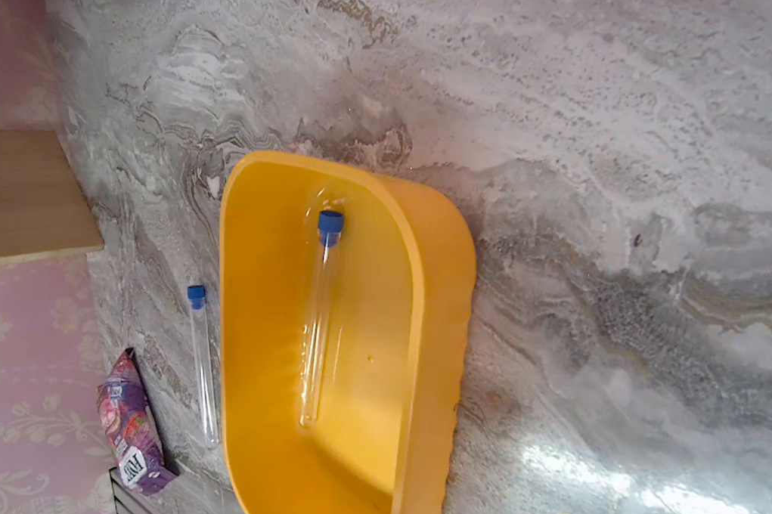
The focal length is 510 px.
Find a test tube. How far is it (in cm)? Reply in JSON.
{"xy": [330, 220], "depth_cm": 32.6}
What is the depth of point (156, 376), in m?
0.619
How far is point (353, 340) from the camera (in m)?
0.347
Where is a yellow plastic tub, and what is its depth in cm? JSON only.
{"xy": [355, 472], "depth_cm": 36.9}
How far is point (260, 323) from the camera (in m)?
0.358
